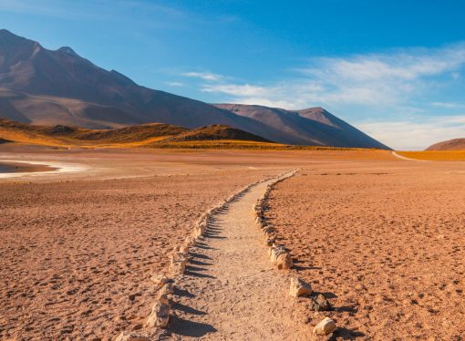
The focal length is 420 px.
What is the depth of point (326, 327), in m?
5.07
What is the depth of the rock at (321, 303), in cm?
586.3
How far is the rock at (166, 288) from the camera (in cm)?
650.2
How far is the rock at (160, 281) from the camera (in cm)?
707.8
